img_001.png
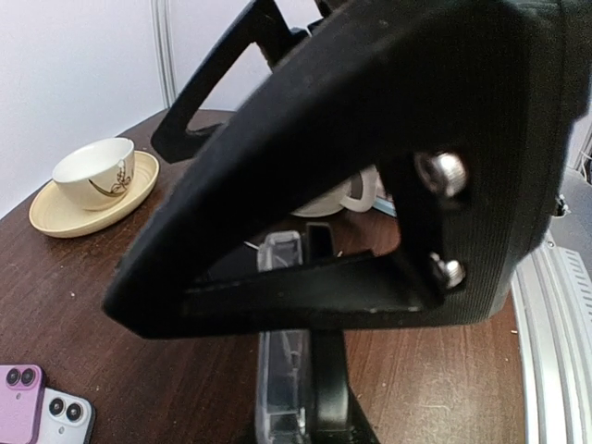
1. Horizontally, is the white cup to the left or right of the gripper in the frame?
Left.
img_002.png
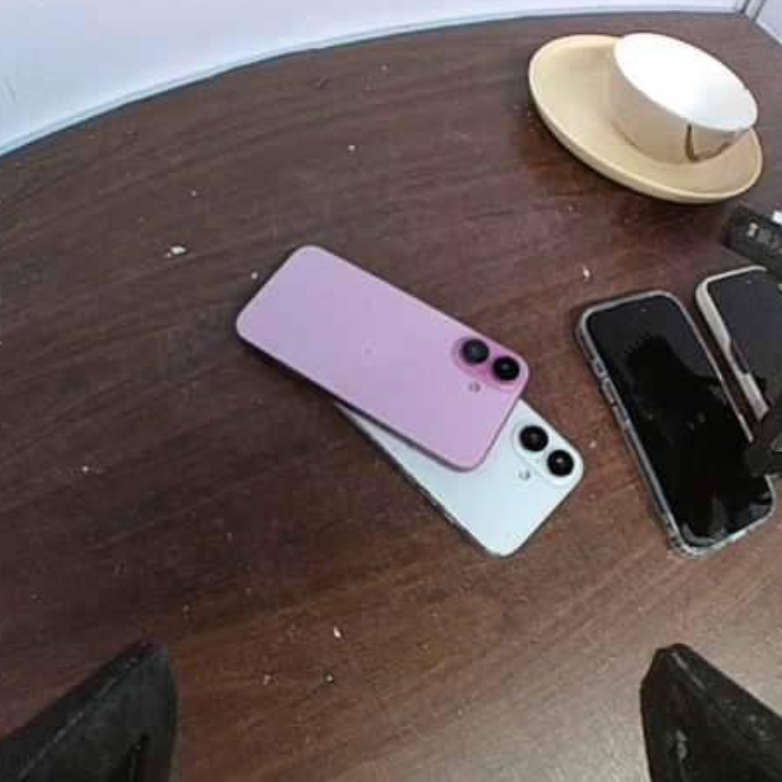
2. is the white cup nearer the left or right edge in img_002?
Right.
